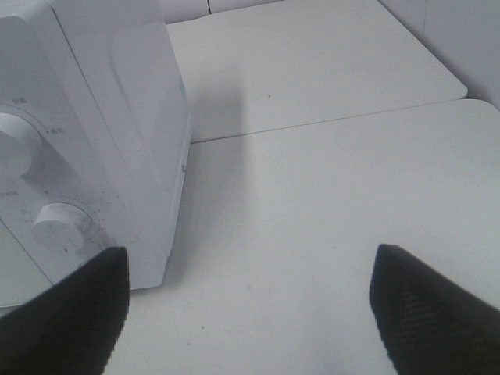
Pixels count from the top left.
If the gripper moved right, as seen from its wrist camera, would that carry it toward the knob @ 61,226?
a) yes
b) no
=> b) no
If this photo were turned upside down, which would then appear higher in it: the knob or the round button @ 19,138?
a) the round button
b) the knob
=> b) the knob
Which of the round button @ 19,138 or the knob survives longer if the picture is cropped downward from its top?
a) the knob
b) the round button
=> a) the knob
